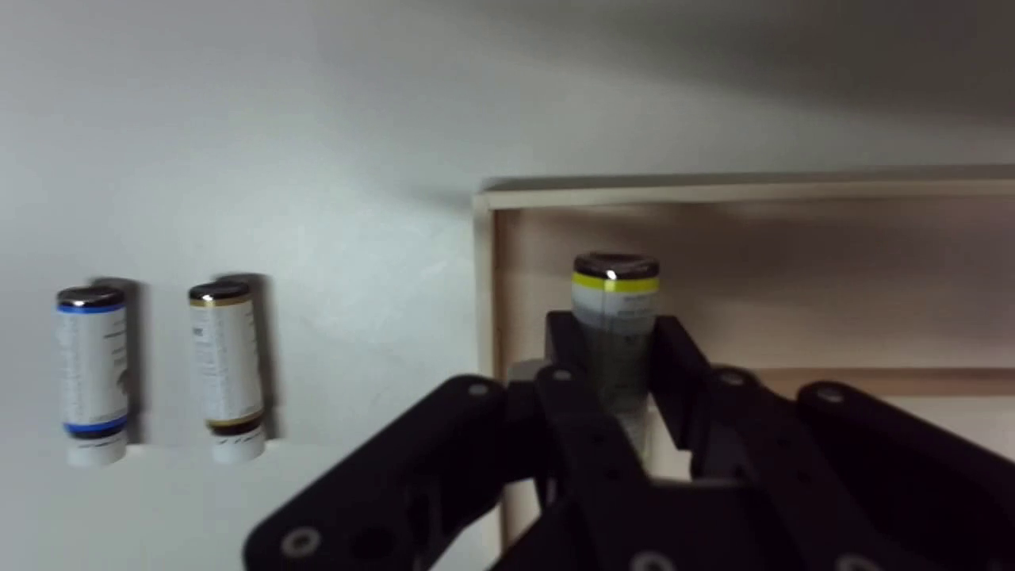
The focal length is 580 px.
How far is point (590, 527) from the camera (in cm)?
7.6
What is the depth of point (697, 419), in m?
0.131
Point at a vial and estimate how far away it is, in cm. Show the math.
Location: (90, 306)
Opposite edges: (89, 286), (97, 465)
Size in pixels = sqrt((97 - 89)^2 + (465 - 286)^2) = 179 px
Actual size ≈ 8.1 cm
Depth = focal length * actual size / size in pixels = 580 * 8.1 / 179 = 26.2 cm
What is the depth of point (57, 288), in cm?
26.0
